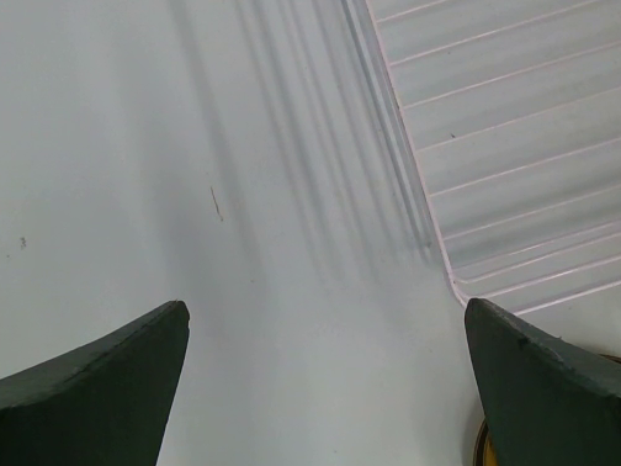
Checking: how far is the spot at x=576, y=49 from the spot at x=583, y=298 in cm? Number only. 17.0
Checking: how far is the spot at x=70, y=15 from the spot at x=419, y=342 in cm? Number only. 32.8
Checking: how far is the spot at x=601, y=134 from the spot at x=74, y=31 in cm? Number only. 36.9
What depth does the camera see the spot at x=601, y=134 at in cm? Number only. 32.2
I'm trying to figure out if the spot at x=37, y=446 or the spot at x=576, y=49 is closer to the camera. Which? spot at x=37, y=446
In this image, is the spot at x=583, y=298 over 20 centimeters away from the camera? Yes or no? yes
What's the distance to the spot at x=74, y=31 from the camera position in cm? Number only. 34.1
